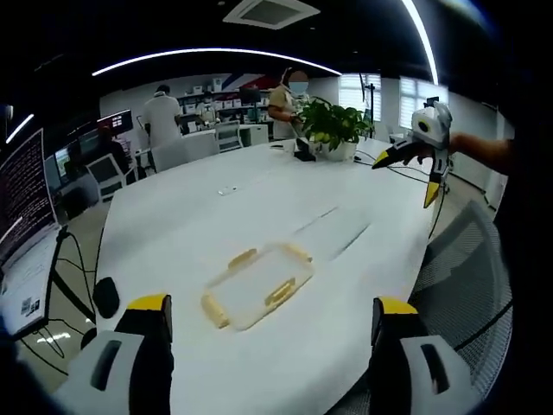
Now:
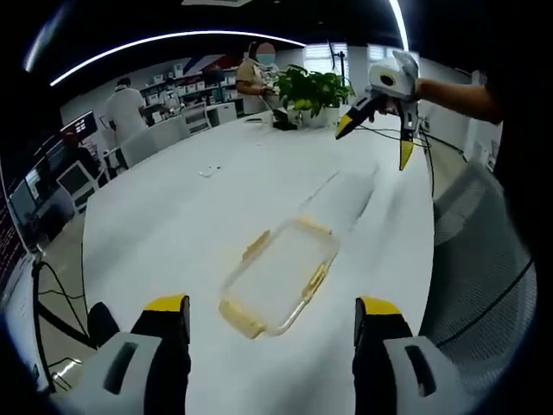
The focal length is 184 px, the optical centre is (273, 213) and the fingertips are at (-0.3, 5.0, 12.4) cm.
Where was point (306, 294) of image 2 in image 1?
[269, 303]
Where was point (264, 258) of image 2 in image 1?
[247, 270]
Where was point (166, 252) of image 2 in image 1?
[172, 251]
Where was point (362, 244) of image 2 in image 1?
[336, 274]
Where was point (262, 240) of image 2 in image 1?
[247, 256]
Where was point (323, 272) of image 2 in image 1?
[290, 290]
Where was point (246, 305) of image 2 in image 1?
[219, 301]
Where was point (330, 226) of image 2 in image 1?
[311, 254]
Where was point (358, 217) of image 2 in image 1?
[340, 251]
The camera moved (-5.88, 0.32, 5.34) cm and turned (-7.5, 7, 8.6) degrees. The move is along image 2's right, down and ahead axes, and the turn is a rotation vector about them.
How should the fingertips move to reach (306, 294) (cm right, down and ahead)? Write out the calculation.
Match in image 1: (269, 303)
Lens distortion: small
Without the rotation = (269, 303) rotated by (7.5, -7, -8.6) degrees = (258, 277)
Parallax in x = 258 - 306 = -48 px
Pixels from centre = 258 - 273 = -15 px
Depth = (focal length · move right - pixels from centre · move ahead) / parallax = (184 · (-5.88) - (-15) · 5.34) / (-48) = (-1081.92 - (-80.1)) / (-48) = -1001.82 / (-48) = 20.9 cm
Right of the camera ≈ 4.1 cm
Down from the camera ≈ 10.0 cm
From the fingertips = (right, down, depth) - fingertips = (4.1, 10.0, 20.9) - (-0.3, 5.0, 12.4) = (4.4, 5.0, 8.5) cm
Between the fingers? no
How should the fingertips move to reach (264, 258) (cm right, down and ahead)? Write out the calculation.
Match in image 1: (247, 270)
Lens distortion: small
Without the rotation = (247, 270) rotated by (7.5, -7, -8.6) degrees = (232, 250)
Parallax in x = 232 - 264 = -32 px
Pixels from centre = 232 - 273 = -41 px
Depth = (focal length · move right - pixels from centre · move ahead) / parallax = (184 · (-5.88) - (-41) · 5.34) / (-32) = (-1081.92 - (-218.94)) / (-32) = -862.98 / (-32) = 27.0 cm
Right of the camera = (x - centre x) · depth / focal length = (264 - 273) · 27.0 / 184 = -1.3 cm
Down from the camera = (y - centre y) · depth / focal length = (258 - 213) · 27.0 / 184 = 6.6 cm
From the fingertips = (right, down, depth) - fingertips = (-1.3, 6.6, 27.0) - (-0.3, 5.0, 12.4) = (-1.0, 1.6, 14.6) cm
Between the fingers? no
